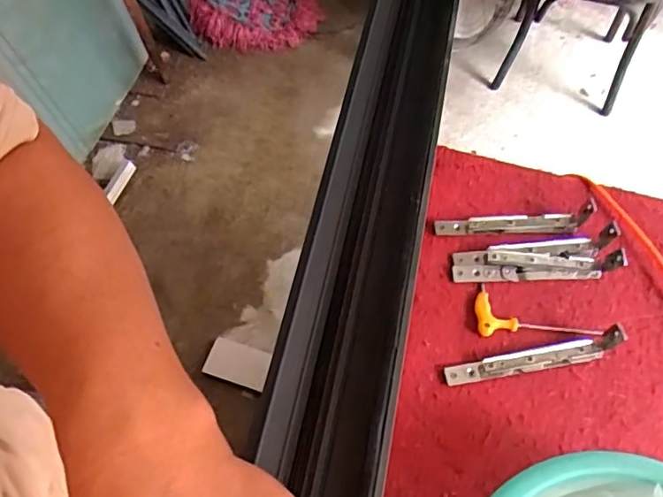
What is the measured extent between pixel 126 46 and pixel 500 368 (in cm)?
181.3

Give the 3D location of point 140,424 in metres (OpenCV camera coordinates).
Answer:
(-0.079, 0.073, 0.234)

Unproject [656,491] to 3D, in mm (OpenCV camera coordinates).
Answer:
(283, 211, 492)

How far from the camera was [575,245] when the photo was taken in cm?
71.8

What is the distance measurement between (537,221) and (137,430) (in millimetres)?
619

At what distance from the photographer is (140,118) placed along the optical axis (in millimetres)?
1975

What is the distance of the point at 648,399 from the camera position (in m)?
0.63

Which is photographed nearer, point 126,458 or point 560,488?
point 126,458

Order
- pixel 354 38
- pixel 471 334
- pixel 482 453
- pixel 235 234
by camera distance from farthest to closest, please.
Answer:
1. pixel 354 38
2. pixel 235 234
3. pixel 471 334
4. pixel 482 453

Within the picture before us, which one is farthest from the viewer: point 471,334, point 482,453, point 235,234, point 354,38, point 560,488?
point 354,38

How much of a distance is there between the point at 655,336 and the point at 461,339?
0.23m

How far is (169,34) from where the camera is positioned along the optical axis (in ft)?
6.72

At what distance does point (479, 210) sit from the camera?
0.74m

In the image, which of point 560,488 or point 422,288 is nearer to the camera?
point 560,488

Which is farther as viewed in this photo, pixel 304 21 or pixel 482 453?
pixel 304 21

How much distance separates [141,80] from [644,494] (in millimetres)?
1984

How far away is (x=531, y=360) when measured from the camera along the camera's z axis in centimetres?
63.6

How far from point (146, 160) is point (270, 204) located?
0.45 metres

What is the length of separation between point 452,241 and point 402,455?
273mm

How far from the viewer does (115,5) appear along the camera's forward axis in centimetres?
188.1

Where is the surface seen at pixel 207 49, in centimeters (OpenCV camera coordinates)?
(-46.7, -74.7, 212.6)

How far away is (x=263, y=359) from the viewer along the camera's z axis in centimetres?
148.4

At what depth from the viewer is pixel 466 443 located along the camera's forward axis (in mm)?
598
